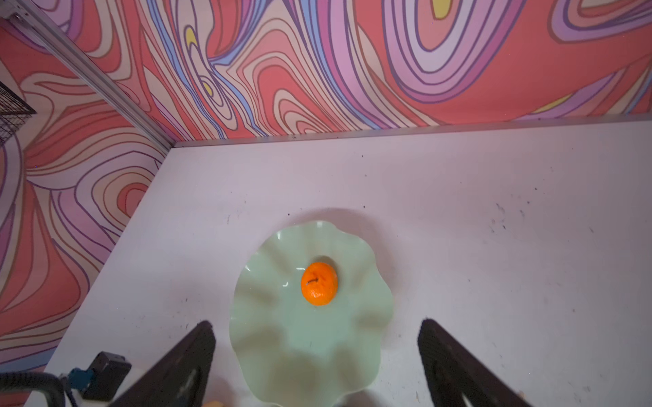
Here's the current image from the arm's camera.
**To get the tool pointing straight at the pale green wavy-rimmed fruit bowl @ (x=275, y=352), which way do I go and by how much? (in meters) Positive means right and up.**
(-0.054, -0.246)

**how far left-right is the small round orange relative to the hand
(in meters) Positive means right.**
0.010

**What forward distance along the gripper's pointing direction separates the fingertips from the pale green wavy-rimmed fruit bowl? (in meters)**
0.144

